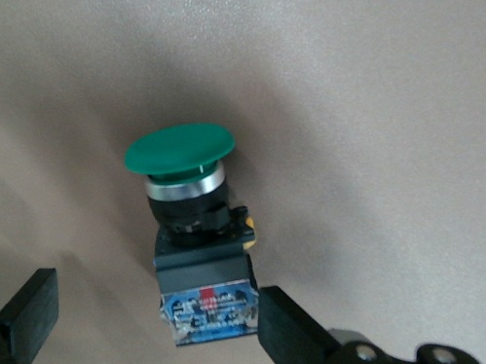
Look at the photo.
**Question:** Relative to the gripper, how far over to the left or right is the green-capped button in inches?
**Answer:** 0.3 right

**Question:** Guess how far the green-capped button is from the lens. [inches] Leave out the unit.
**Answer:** 5.2

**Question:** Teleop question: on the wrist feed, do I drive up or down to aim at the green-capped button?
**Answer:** up

